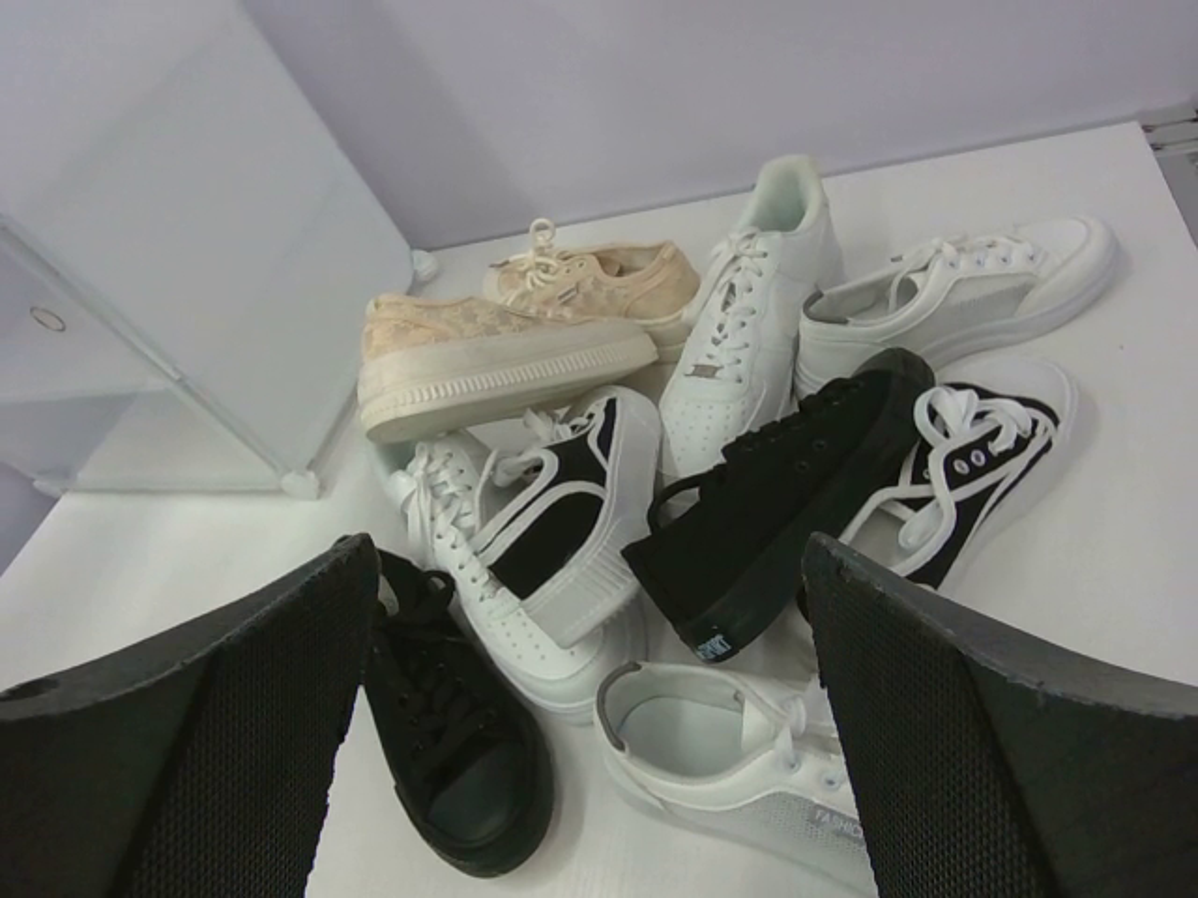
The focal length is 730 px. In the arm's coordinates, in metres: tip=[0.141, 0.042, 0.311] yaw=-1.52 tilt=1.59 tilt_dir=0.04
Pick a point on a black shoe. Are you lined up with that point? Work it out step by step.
Black shoe: pixel (717, 569)
Where the gripper would land if it went straight down: (789, 850)
Error right in the image ~ -0.004 m
Error up in the image ~ 0.108 m
Image right, in the arm's axes = (cos(yaw), sin(yaw)) = (cos(-1.52), sin(-1.52)) = (0.051, -0.999)
Image up, in the arm's axes = (-sin(yaw), cos(yaw)) = (0.999, 0.051)
Move = error right * image right + error up * image up = -0.004 * (0.051, -0.999) + 0.108 * (0.999, 0.051) = (0.108, 0.010) m
New position = tip + move = (0.141, 0.042) + (0.108, 0.010) = (0.249, 0.052) m
Length of the move = sqrt(0.108**2 + 0.010**2) = 0.108 m
Lined up (within 0.02 m)? 0.108 >= 0.02, so no
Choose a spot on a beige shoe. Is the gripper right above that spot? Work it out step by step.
Beige shoe: pixel (459, 363)
Where the gripper would land if it went straight down: (789, 850)
Error right in the image ~ -0.138 m
Error up in the image ~ 0.261 m
Image right, in the arm's axes = (cos(yaw), sin(yaw)) = (cos(-1.52), sin(-1.52)) = (0.051, -0.999)
Image up, in the arm's axes = (-sin(yaw), cos(yaw)) = (0.999, 0.051)
Move = error right * image right + error up * image up = -0.138 * (0.051, -0.999) + 0.261 * (0.999, 0.051) = (0.254, 0.151) m
New position = tip + move = (0.141, 0.042) + (0.254, 0.151) = (0.395, 0.193) m
Length of the move = sqrt(0.254**2 + 0.151**2) = 0.295 m
Lined up (within 0.02 m)? 0.295 >= 0.02, so no
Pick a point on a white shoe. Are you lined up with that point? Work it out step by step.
White shoe: pixel (955, 298)
Where the gripper would land if it went straight down: (789, 850)
Error right in the image ~ 0.170 m
Error up in the image ~ 0.307 m
Image right, in the arm's axes = (cos(yaw), sin(yaw)) = (cos(-1.52), sin(-1.52)) = (0.051, -0.999)
Image up, in the arm's axes = (-sin(yaw), cos(yaw)) = (0.999, 0.051)
Move = error right * image right + error up * image up = 0.170 * (0.051, -0.999) + 0.307 * (0.999, 0.051) = (0.315, -0.154) m
New position = tip + move = (0.141, 0.042) + (0.315, -0.154) = (0.456, -0.112) m
Length of the move = sqrt(0.315**2 + (-0.154)**2) = 0.351 m
Lined up (within 0.02 m)? 0.351 >= 0.02, so no
